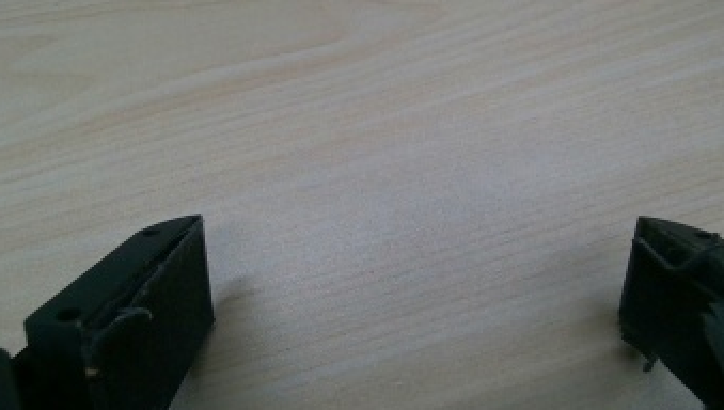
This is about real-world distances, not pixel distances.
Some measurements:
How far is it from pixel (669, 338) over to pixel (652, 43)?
The estimated distance from pixel (652, 43) to pixel (669, 338) is 9.9cm.
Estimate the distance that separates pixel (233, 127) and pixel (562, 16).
The estimated distance from pixel (562, 16) to pixel (233, 127) is 10.4cm.
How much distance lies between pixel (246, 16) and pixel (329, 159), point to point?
In the real scene, pixel (246, 16) and pixel (329, 159) are separated by 6.1cm, point to point.
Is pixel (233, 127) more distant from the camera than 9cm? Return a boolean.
True
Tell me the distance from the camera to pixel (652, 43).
Pixel (652, 43) appears at a camera distance of 13.4cm.
